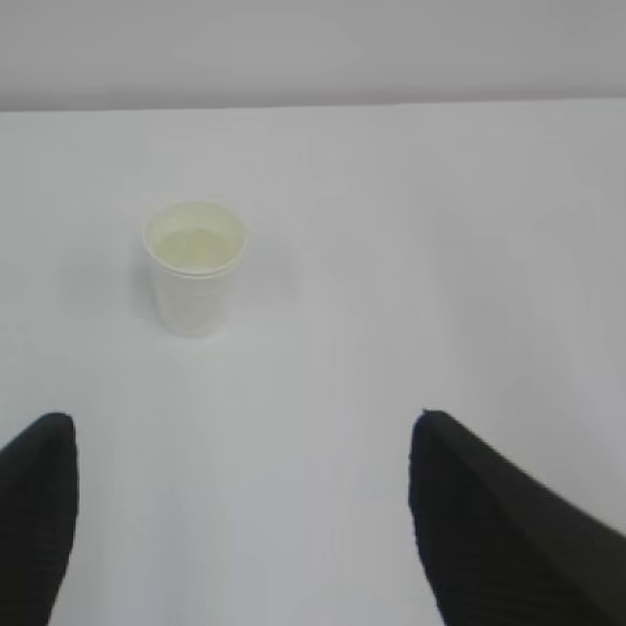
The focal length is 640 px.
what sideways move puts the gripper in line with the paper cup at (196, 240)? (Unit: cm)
3.0cm left.
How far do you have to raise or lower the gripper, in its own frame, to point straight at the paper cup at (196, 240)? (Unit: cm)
5.6cm down.
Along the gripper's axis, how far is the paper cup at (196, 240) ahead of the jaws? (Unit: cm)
33.5cm.
